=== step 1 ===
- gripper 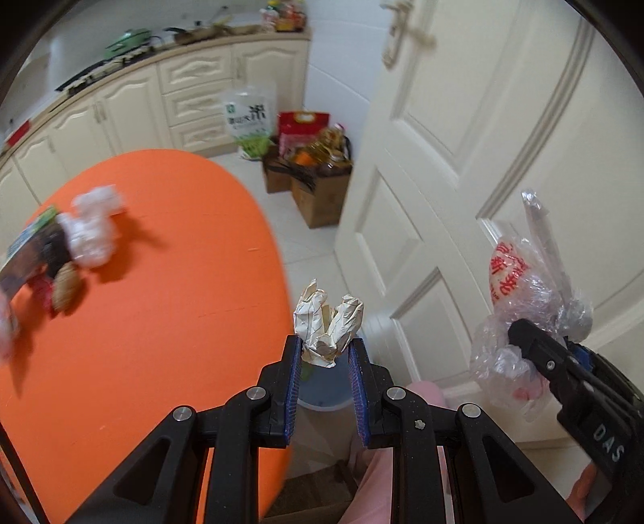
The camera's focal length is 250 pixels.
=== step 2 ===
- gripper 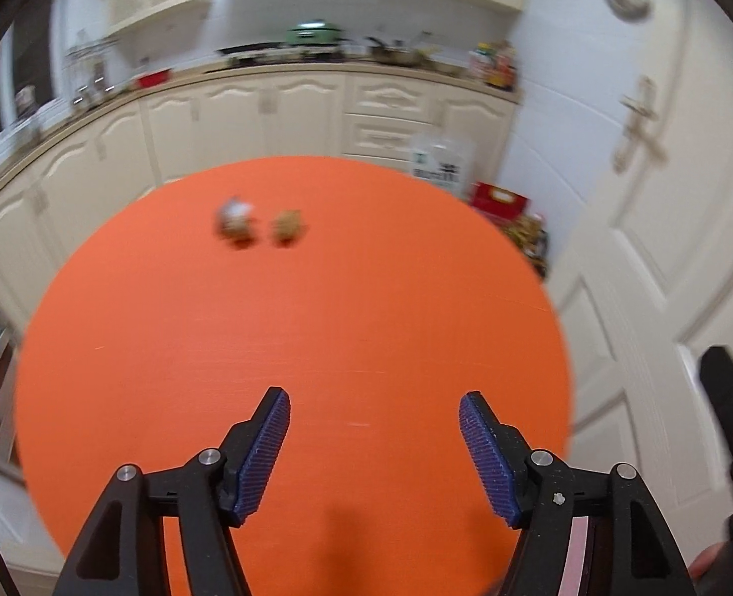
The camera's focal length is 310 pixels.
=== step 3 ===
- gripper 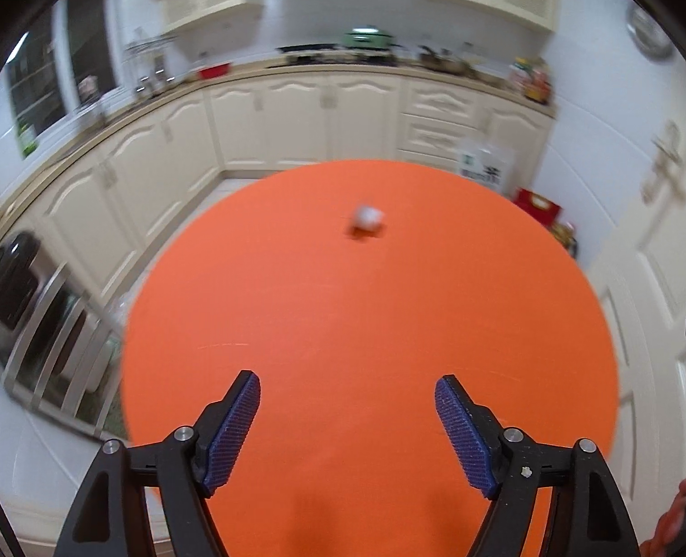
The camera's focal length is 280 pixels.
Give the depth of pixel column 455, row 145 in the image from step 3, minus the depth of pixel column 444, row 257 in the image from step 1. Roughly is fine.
886 mm
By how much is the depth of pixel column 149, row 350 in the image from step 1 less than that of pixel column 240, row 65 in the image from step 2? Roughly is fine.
1168 mm
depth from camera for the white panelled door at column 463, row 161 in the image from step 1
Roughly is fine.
Approx. 320 mm
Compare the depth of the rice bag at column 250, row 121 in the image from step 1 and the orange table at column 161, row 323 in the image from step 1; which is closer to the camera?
The orange table
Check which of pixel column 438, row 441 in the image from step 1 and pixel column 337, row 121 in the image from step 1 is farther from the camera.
Pixel column 337, row 121 in the image from step 1
